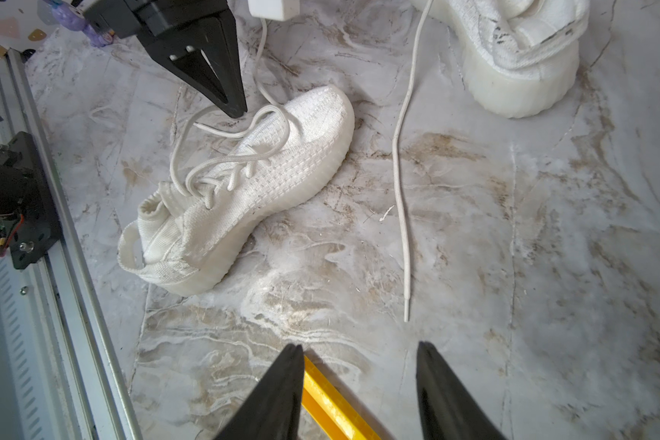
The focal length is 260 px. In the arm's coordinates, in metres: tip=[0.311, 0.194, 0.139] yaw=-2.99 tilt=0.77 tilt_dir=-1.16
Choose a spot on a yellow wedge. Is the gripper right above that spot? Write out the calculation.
Yellow wedge: at (328, 394)
Spot straight below the gripper: (397, 318)
Gap right in the picture: about -0.054 m
Gap up in the picture: about -0.053 m
Picture right, in the arm's axes = (cos(yaw), sin(yaw)) = (cos(-2.99), sin(-2.99)) = (-0.989, -0.151)
Picture up, in the arm's axes = (-sin(yaw), cos(yaw)) = (0.151, -0.989)
Move = gap right * picture right + gap up * picture up = -0.054 * (-0.989, -0.151) + (-0.053) * (0.151, -0.989) = (0.045, 0.061) m
Goal = tip + move = (0.311, 0.194) + (0.045, 0.061) = (0.356, 0.255) m
Distance to move = sqrt(0.045^2 + 0.061^2) = 0.076 m
Lined up (within 0.02 m)? 0.076 >= 0.02, so no
